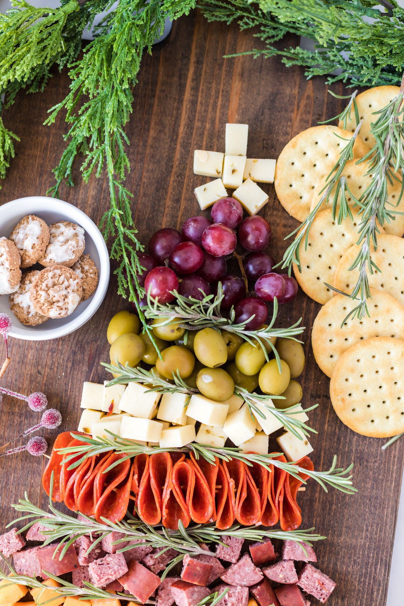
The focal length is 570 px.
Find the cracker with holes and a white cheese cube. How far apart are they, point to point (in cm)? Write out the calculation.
Cracker with holes: pixel (309, 165), depth ≈ 38.3 cm
White cheese cube: pixel (240, 425), depth ≈ 35.3 cm
Offset across the image ≈ 17.5 cm
Depth offset = 38.3 - 35.3 = 3.0 cm
Distance = √(offset across the image² + depth offset²) = √(17.5² + 3.0²) = 17.8 cm
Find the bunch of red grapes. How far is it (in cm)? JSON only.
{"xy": [209, 263], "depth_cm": 36.4}
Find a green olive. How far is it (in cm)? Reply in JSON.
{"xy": [274, 377], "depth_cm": 34.8}
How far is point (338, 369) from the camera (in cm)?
37.3
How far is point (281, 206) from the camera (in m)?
0.392
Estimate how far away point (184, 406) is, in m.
0.357
